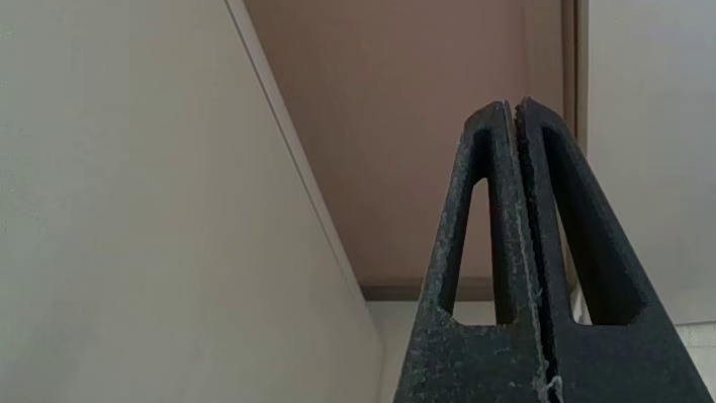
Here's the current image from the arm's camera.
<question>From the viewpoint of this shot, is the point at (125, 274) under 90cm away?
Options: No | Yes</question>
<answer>Yes</answer>
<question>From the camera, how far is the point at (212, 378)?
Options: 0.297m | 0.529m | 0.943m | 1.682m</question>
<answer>0.529m</answer>
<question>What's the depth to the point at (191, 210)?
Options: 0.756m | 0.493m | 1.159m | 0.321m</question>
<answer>0.493m</answer>
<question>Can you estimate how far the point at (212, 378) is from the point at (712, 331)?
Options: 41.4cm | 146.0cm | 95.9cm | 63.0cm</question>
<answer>63.0cm</answer>
